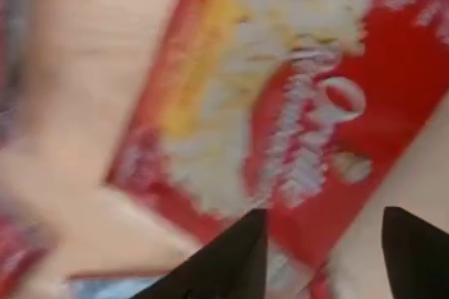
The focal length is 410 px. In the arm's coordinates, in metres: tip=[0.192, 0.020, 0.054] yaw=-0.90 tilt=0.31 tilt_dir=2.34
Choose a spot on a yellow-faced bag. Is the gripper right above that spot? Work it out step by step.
Yellow-faced bag: pixel (308, 113)
Where the gripper would land: (353, 154)
Offset right in the image ≈ -0.018 m
Offset up in the image ≈ 0.014 m
Image right, in the arm's axes = (cos(yaw), sin(yaw)) = (cos(-0.90), sin(-0.90)) = (0.622, -0.783)
Image up, in the arm's axes = (-sin(yaw), cos(yaw)) = (0.783, 0.622)
Move = offset right · image right + offset up · image up = -0.018 · (0.622, -0.783) + 0.014 · (0.783, 0.622) = (0.000, 0.023) m
Goal = tip + move = (0.192, 0.020) + (0.000, 0.023) = (0.192, 0.043) m
Distance to move = √(0.000² + 0.023²) = 0.023 m
Lined up (within 0.02 m)? 0.023 ≥ 0.02, so no
